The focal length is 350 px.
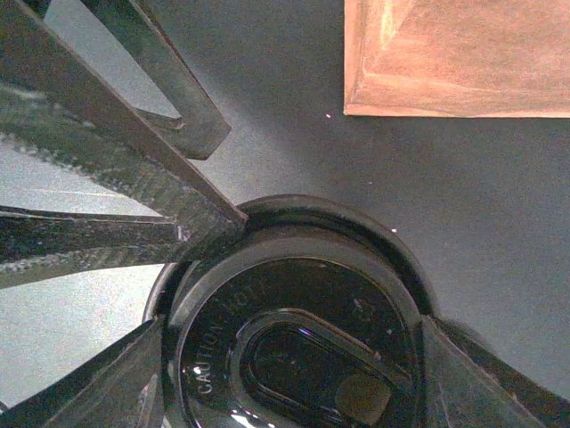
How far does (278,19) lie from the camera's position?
19.9cm

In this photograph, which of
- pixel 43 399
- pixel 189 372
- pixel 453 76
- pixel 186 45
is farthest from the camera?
pixel 186 45

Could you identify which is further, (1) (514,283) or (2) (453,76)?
(1) (514,283)

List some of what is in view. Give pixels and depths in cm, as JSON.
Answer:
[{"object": "black lid", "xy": [303, 356], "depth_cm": 9.0}]

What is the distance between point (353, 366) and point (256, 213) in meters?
0.048

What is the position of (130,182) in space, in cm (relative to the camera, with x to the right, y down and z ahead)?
(-2.7, -0.6, 6.1)

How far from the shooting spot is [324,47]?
0.200 metres

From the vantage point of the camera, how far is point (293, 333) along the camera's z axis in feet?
0.293

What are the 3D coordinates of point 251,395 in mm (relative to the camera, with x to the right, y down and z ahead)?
(-8, 46, 89)

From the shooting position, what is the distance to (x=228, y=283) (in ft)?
0.291

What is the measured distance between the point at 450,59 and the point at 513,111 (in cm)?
9.5

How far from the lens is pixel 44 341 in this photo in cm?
20.9

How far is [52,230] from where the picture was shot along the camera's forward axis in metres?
0.071

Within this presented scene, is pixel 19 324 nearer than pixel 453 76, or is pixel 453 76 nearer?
pixel 453 76

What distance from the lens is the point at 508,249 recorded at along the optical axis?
205 mm

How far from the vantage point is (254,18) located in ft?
0.652

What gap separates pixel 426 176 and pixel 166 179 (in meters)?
0.175

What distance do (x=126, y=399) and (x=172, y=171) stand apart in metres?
0.045
